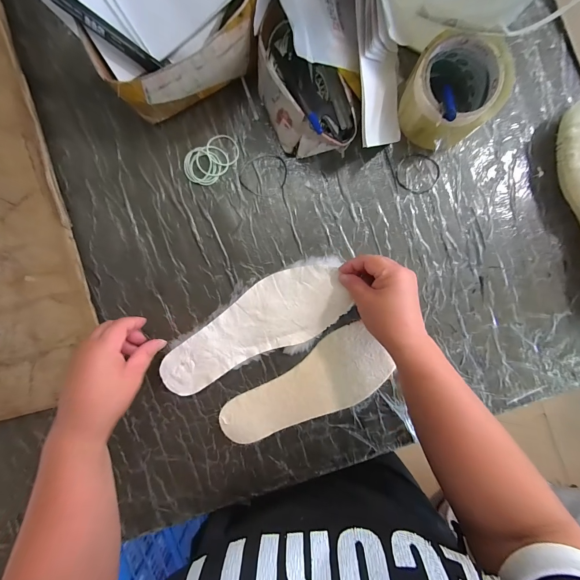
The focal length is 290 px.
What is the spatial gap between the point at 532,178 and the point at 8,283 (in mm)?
703

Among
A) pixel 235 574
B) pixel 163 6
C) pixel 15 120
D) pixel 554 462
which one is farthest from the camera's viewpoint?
pixel 554 462

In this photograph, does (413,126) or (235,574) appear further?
(413,126)

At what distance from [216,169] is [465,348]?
414 millimetres

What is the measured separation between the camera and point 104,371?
0.993 ft

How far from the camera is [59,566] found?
276mm

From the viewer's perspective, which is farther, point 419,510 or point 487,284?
point 419,510

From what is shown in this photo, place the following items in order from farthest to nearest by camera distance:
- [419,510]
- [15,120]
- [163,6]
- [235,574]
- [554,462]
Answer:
[554,462] > [419,510] > [15,120] > [163,6] > [235,574]

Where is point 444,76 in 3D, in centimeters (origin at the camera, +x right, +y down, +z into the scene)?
(19.5, -27.0, 36.8)

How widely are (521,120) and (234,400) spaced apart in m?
0.524

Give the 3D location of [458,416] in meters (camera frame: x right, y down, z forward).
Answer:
(0.168, 0.126, 0.289)

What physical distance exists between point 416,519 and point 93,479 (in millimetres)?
463

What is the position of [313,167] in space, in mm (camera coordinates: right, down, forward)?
(32, -164, 389)

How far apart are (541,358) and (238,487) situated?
454 mm

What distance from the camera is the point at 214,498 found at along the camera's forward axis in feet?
1.361

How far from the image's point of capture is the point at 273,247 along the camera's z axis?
40.2cm

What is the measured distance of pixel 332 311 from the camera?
0.382 meters

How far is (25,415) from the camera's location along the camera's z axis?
42.2 cm

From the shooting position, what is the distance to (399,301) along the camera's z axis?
304mm

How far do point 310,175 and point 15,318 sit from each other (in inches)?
17.50

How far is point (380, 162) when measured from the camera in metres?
0.384

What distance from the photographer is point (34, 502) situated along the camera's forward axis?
0.892 ft

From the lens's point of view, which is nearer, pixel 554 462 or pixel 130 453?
pixel 130 453
